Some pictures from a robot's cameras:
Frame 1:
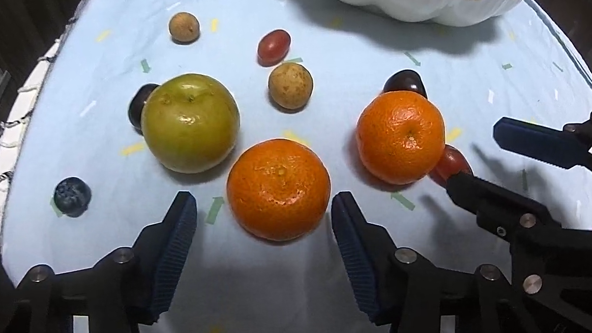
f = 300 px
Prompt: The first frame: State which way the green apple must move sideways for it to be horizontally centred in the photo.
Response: right

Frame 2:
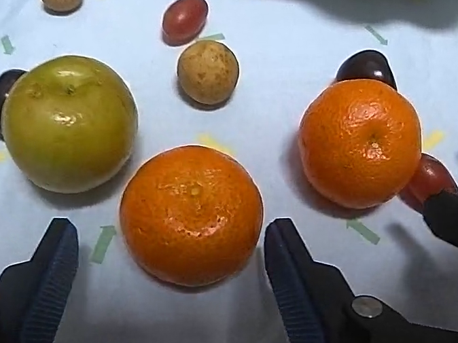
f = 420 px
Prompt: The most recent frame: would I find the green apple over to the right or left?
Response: left

